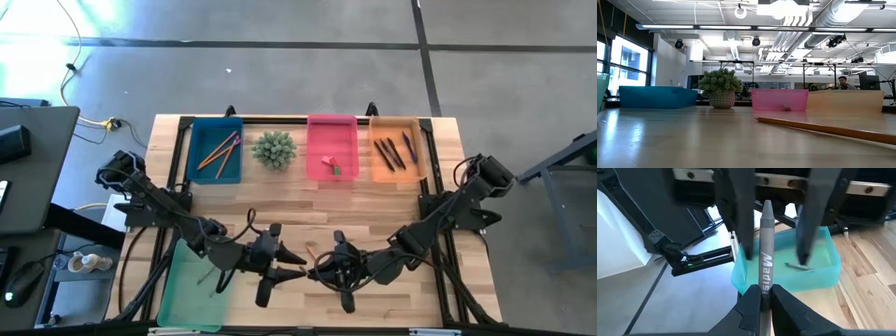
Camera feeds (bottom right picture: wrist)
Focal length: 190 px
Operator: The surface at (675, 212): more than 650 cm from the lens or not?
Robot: nope
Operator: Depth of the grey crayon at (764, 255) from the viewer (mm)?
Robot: Somewhere near 103 mm.
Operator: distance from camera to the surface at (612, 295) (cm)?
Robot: About 240 cm.
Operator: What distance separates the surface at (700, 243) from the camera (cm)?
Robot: Roughly 274 cm from the viewpoint.
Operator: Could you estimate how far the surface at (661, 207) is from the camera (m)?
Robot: Depth: 2.56 m.
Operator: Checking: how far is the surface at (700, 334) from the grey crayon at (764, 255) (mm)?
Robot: Close to 71 mm.
